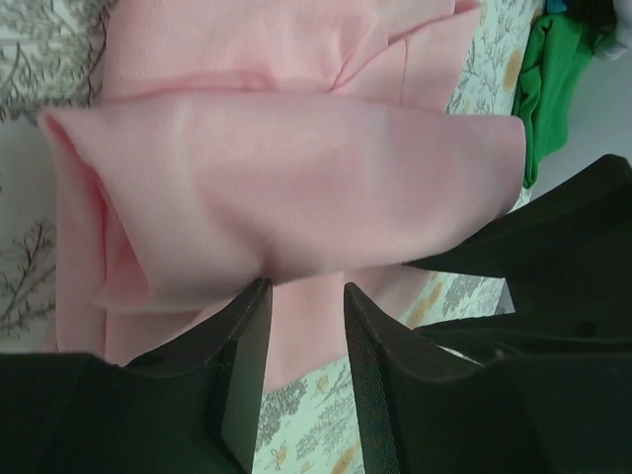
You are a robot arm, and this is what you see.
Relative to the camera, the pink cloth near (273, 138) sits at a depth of 14.1 cm.
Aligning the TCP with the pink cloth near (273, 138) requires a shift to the left.
